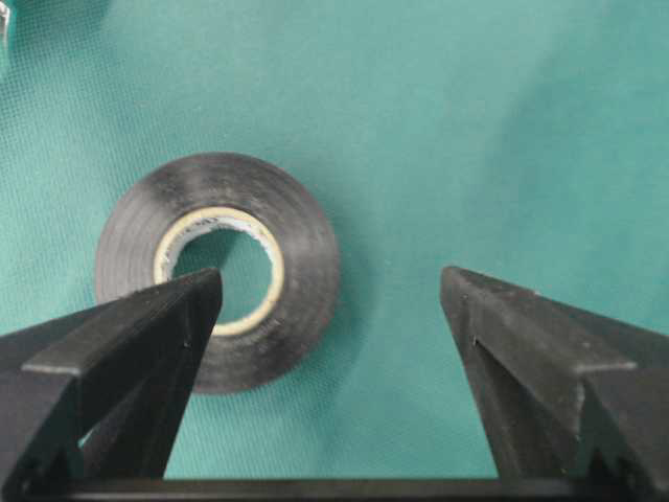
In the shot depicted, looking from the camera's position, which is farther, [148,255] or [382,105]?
[382,105]

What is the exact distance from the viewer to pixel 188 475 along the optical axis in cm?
20.2

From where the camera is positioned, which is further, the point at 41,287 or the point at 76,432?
the point at 41,287

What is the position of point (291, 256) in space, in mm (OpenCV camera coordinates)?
(-11, -1, 199)

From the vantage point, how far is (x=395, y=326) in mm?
215

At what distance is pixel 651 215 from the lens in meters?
0.23

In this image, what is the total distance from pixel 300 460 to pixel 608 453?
13.9 centimetres

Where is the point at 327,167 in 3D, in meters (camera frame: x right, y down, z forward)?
(-0.001, -0.031, 0.222)

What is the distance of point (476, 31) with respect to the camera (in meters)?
0.23

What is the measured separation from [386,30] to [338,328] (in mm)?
103

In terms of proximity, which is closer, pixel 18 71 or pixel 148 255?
pixel 148 255

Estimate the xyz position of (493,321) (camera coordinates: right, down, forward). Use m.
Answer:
(0.029, 0.011, 0.119)

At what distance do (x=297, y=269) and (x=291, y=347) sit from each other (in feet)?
0.07

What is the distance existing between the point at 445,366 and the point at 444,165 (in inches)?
2.60

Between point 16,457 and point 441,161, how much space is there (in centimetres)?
17.4

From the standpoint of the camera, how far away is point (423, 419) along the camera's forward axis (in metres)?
0.21

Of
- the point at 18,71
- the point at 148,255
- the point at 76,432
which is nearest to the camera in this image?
the point at 76,432

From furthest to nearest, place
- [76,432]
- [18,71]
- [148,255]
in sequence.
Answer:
[18,71] > [148,255] > [76,432]

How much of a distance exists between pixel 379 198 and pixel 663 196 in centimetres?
9.7

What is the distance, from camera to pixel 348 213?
220 mm

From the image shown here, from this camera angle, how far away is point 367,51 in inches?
9.05

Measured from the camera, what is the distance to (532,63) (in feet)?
0.77

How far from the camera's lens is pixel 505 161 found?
0.23m
